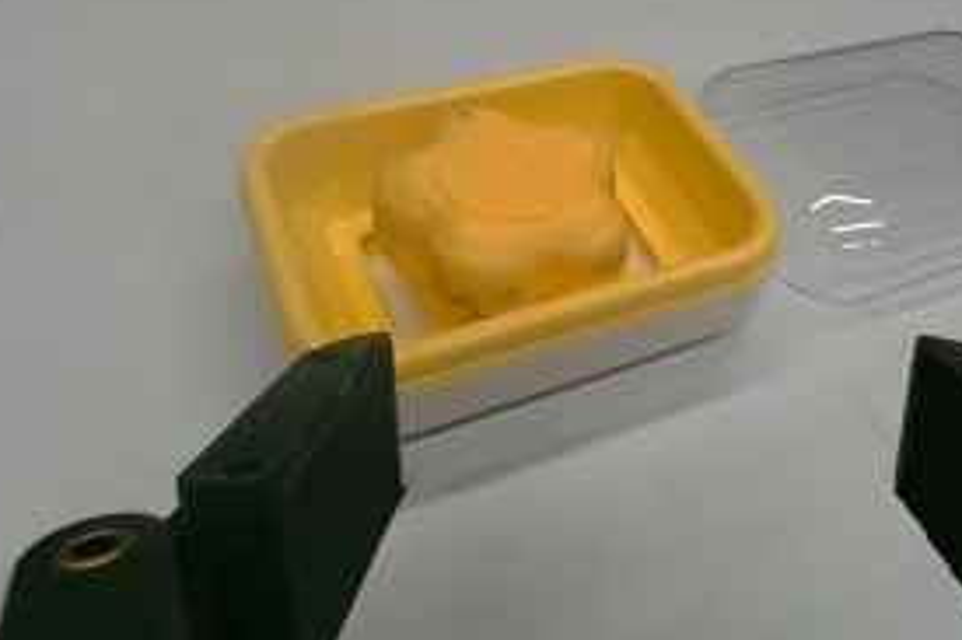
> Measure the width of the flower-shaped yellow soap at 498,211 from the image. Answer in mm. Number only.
61
